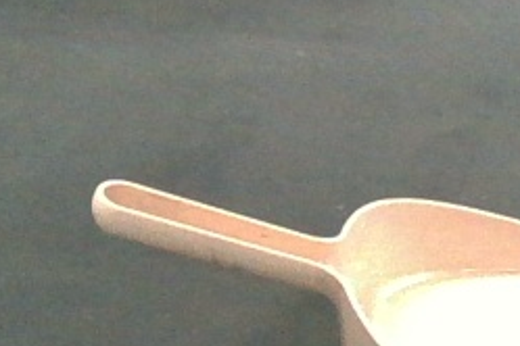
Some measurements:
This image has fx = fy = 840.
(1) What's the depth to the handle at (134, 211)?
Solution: About 0.391 meters
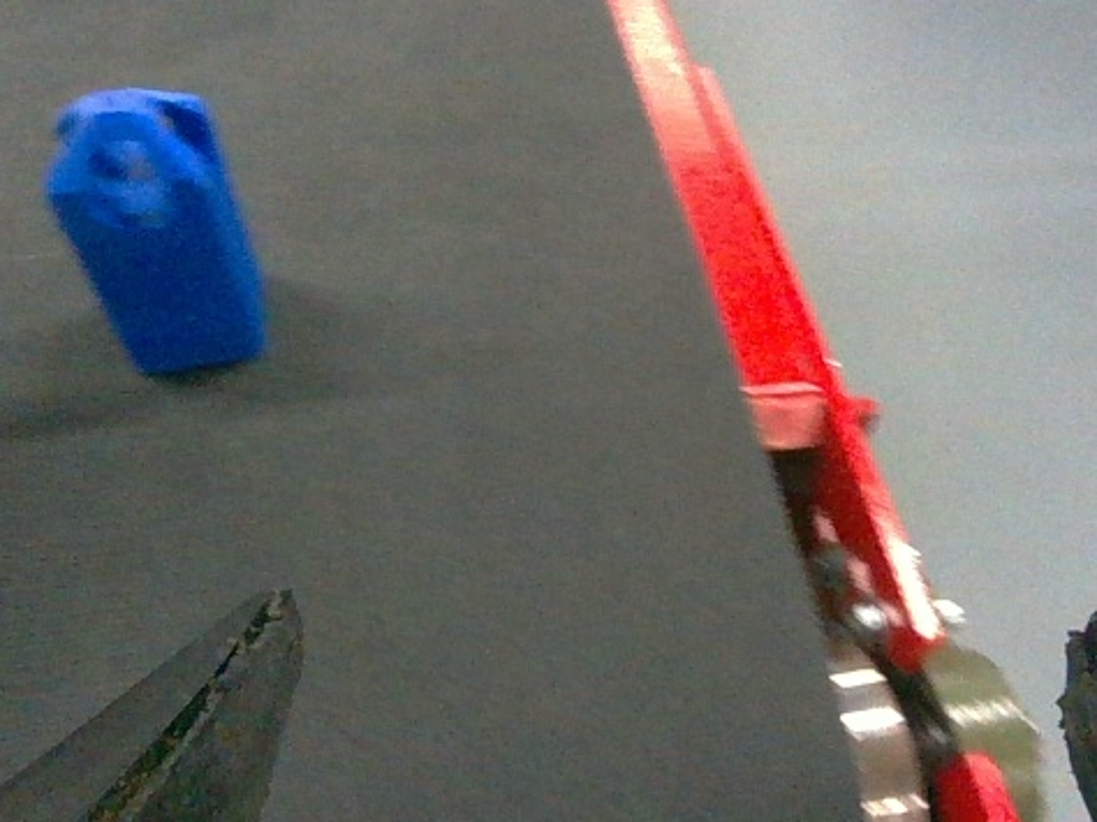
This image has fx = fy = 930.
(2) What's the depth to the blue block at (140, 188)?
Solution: About 0.282 meters
